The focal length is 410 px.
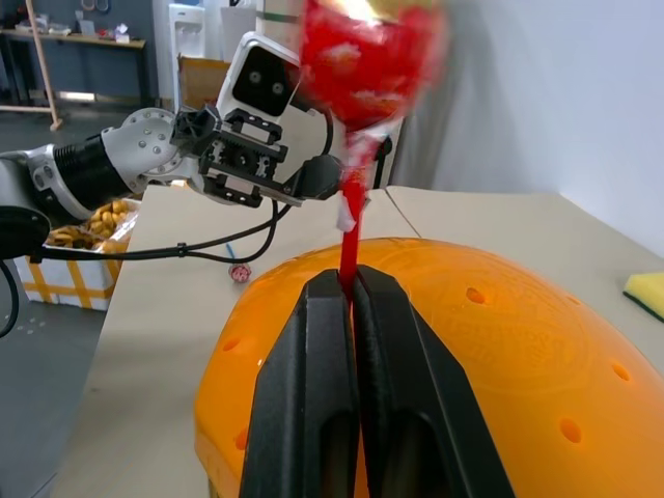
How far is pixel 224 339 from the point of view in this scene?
0.133m

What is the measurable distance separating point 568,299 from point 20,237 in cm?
34.4

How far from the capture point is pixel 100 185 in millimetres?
313

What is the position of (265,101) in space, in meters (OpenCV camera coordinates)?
(-0.040, -0.097, 0.268)

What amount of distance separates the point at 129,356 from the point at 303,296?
0.350 metres

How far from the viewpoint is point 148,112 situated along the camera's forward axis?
31.8 centimetres

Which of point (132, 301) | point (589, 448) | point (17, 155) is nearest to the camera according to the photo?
point (589, 448)

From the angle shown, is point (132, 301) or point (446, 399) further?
point (132, 301)

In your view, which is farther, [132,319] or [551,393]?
[132,319]

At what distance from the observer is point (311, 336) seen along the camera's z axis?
0.221 ft

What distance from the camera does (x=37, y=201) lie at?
1.013 feet

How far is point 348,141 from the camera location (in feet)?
0.294

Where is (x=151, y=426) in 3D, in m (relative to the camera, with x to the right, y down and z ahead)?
(-0.135, 0.138, 0.313)

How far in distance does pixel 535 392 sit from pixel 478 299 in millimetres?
32

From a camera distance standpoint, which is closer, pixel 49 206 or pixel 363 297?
pixel 363 297

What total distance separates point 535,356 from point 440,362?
6.0 cm

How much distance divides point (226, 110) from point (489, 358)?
0.231 metres

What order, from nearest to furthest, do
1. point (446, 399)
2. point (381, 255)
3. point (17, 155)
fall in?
point (446, 399) < point (381, 255) < point (17, 155)

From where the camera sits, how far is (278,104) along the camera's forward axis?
0.883ft

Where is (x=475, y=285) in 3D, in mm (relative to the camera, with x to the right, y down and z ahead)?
(48, 12, 131)

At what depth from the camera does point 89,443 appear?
0.297 meters

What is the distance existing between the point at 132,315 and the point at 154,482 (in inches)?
7.12

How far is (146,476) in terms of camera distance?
0.280 metres
